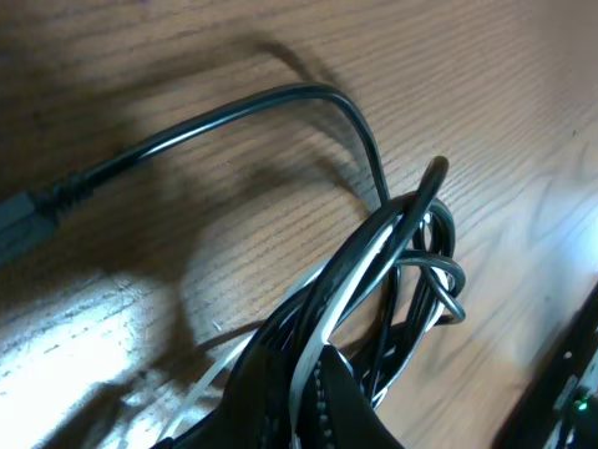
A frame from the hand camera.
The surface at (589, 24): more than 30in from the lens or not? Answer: no
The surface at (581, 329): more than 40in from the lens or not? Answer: no
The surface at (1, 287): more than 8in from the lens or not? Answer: no
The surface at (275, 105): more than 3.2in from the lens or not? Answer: yes
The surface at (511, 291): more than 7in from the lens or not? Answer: yes
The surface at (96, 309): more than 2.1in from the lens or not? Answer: yes
